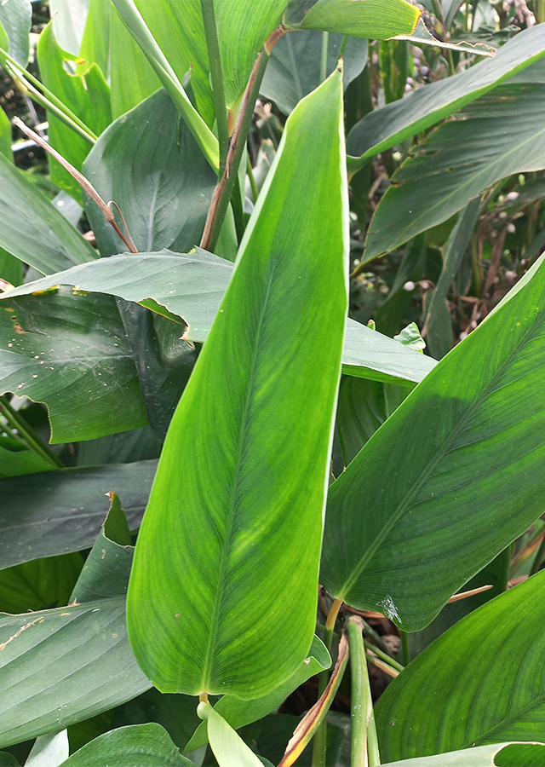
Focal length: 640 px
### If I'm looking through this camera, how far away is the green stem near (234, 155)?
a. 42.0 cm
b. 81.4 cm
a

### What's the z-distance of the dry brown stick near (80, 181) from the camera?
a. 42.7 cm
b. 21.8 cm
a

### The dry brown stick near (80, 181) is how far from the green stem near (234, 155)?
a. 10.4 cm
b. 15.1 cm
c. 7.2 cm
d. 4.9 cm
a

